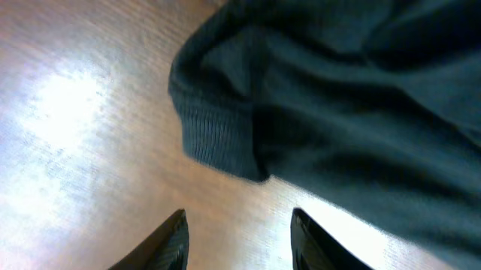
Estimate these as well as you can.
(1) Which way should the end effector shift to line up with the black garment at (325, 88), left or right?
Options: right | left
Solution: right
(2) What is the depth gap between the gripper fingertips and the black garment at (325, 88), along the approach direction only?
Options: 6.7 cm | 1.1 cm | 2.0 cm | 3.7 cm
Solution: 3.7 cm
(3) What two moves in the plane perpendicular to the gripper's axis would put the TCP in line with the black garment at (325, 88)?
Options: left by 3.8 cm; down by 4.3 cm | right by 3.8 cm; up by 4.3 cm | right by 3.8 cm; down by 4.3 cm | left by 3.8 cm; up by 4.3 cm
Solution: right by 3.8 cm; up by 4.3 cm
